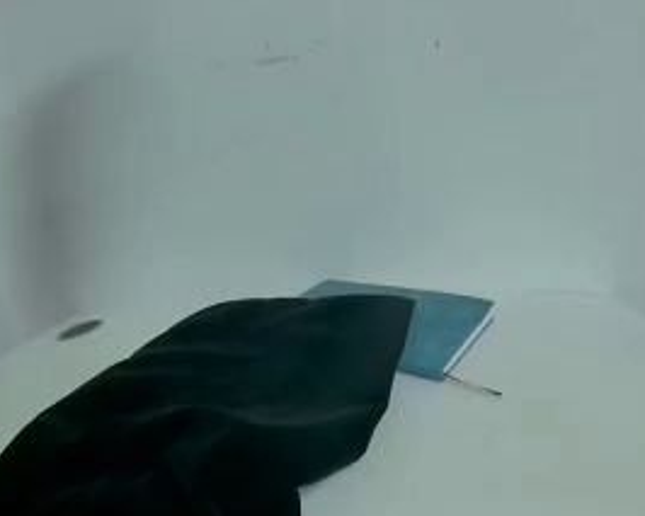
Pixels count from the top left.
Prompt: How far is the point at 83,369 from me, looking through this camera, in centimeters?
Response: 31 centimeters

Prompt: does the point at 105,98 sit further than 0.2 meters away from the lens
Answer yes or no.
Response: yes

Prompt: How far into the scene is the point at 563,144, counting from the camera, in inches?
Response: 14 inches

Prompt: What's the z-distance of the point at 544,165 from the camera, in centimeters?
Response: 38 centimeters

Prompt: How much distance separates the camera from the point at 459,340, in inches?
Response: 11 inches

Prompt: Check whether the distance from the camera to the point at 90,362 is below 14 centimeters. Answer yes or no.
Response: no

